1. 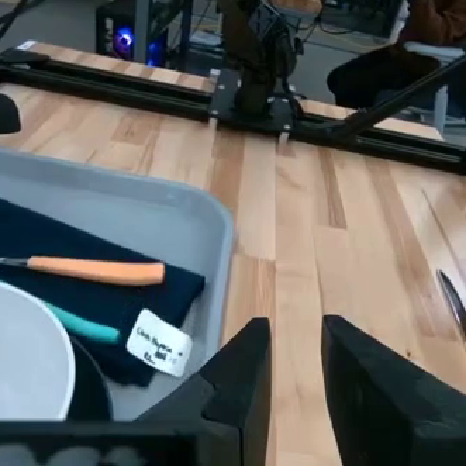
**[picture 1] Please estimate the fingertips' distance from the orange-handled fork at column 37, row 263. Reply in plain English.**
Close to 0.328 meters.

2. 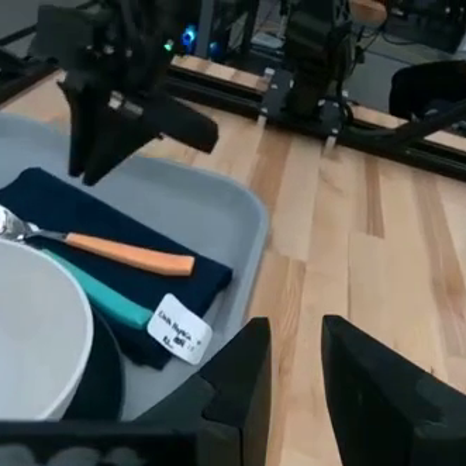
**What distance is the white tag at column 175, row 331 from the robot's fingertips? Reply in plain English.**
Estimated at 0.246 meters.

